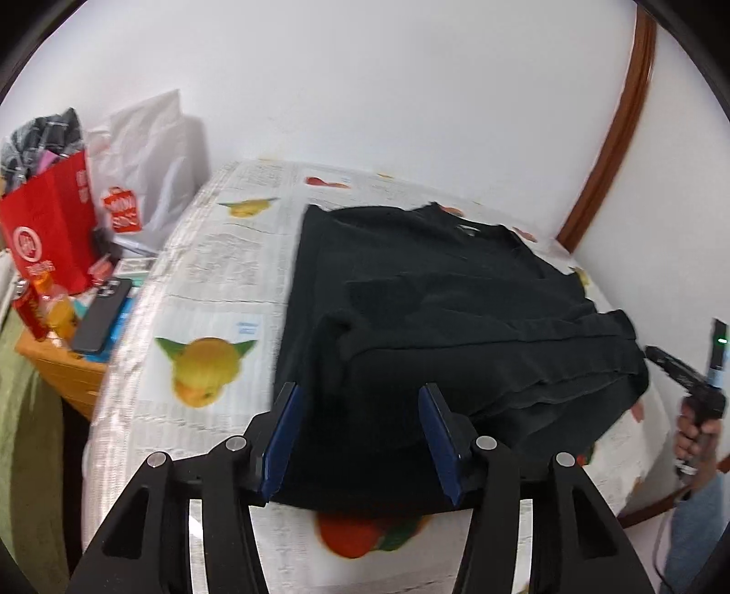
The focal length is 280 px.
- How much distance lies between the spot at pixel (273, 269) and the white plastic bag @ (146, 168), point to point? Measure in metres. Return JSON.
- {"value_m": 0.355}
- How far back from the lens is the white plastic bag @ (146, 168)? Measure in metres. Return JSON.
- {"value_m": 0.330}
- Find the depth of the fruit-print cloth @ (210, 283). Measure in metres. Return JSON.
- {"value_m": 0.247}
